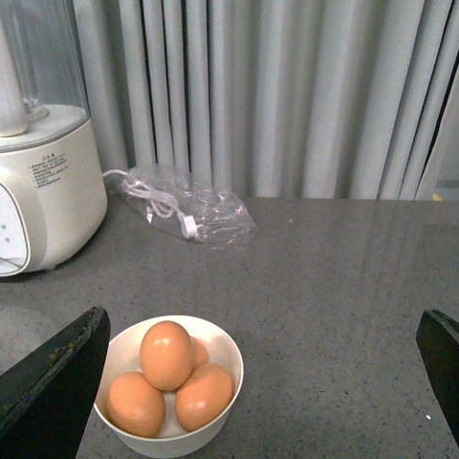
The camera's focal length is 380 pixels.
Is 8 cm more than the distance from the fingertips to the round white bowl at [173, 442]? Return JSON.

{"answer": false}

